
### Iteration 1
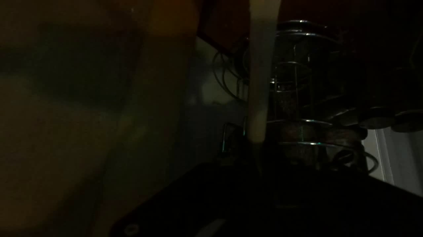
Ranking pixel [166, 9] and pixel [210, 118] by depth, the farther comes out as pixel [210, 118].
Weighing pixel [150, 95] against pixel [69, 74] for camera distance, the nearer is pixel [69, 74].

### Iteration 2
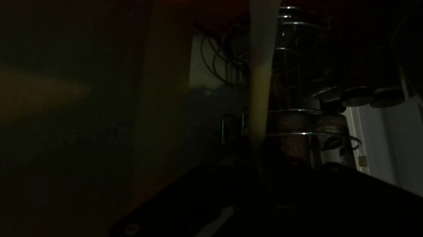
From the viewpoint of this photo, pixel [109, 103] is 14.5 cm away.
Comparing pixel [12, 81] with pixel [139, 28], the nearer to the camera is pixel [12, 81].
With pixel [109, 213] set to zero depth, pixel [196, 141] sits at 21.1 cm.

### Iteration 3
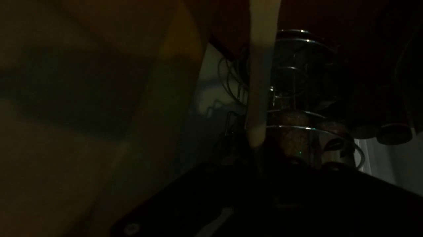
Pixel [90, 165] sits 13.5 cm from the camera.
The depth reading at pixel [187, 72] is 20.0 cm.
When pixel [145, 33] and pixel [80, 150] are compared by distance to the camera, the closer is pixel [80, 150].

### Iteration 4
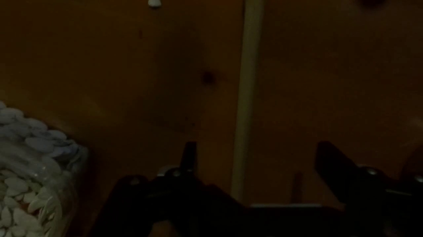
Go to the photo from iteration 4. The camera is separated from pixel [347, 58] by 17.0 cm.
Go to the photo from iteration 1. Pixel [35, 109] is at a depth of 12.2 cm.
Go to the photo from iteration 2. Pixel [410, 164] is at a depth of 72.3 cm.
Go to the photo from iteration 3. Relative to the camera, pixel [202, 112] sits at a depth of 36.9 cm.
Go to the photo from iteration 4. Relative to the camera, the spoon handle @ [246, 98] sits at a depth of 18.5 cm.
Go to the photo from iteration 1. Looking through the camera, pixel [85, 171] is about 13.2 cm away.
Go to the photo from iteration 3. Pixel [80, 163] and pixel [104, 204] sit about 2.7 cm from each other.
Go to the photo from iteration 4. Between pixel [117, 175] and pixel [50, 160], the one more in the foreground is pixel [50, 160].
